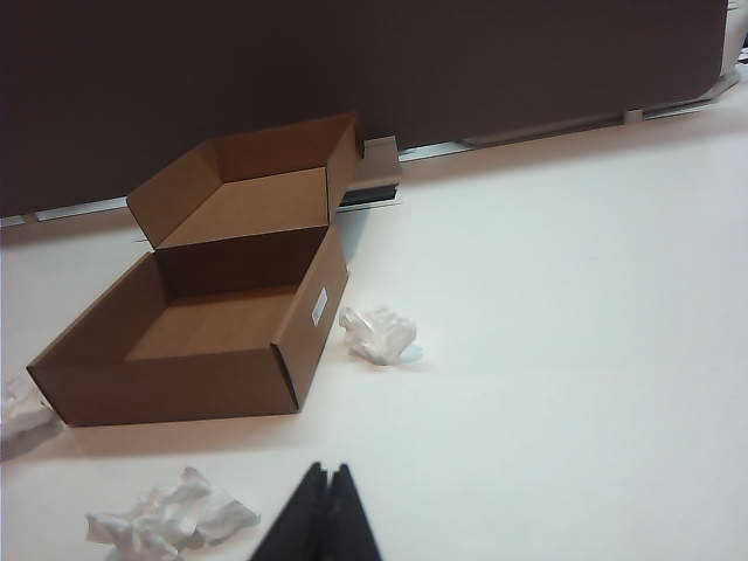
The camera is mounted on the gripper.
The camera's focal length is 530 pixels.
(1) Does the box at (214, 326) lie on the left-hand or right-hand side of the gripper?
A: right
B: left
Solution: B: left
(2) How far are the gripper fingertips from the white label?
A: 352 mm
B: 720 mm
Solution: A: 352 mm
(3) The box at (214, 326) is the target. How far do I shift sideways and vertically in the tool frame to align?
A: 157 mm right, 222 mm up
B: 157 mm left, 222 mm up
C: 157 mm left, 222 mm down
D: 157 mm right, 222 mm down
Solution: C: 157 mm left, 222 mm down
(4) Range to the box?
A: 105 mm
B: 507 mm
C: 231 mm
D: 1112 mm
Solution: B: 507 mm
